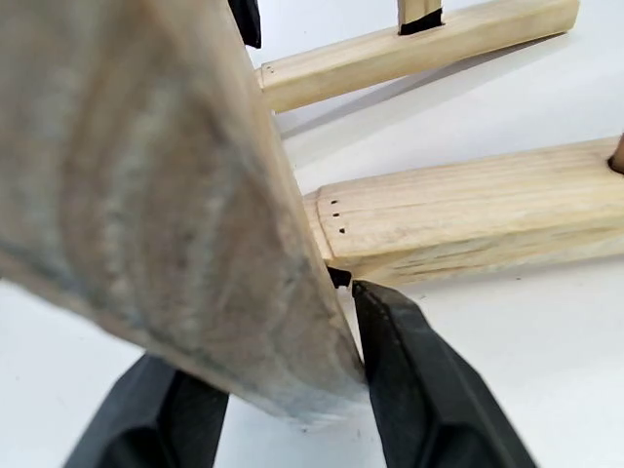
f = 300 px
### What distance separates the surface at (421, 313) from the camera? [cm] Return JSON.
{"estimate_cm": 7.0}

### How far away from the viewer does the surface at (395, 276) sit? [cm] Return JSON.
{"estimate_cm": 11.0}

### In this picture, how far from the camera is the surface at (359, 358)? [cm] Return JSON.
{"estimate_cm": 7.8}

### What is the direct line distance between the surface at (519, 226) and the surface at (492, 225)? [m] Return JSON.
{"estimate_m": 0.008}

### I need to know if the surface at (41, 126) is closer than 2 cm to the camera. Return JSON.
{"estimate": false}

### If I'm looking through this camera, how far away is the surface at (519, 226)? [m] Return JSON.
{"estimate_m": 0.099}

